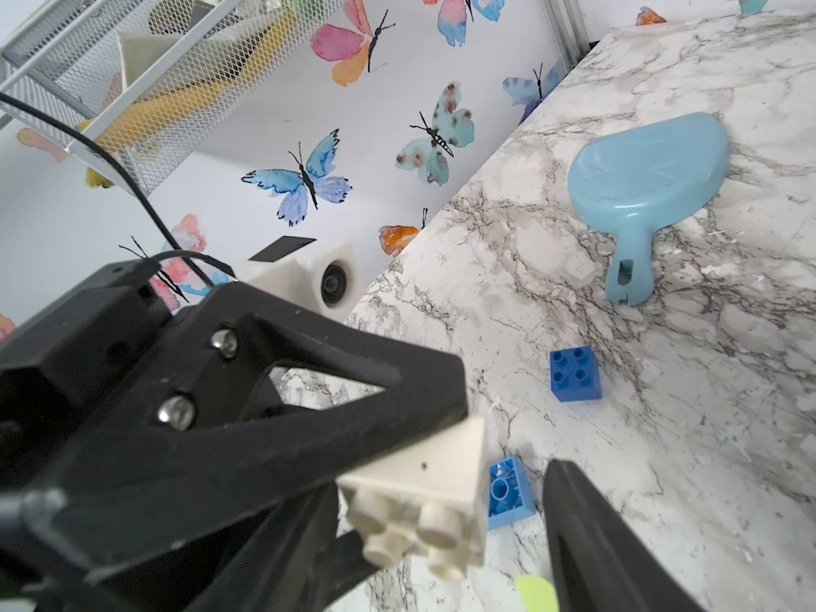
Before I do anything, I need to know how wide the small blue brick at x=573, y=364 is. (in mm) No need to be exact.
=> 34 millimetres
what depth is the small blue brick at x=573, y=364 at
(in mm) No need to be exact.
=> 285 millimetres
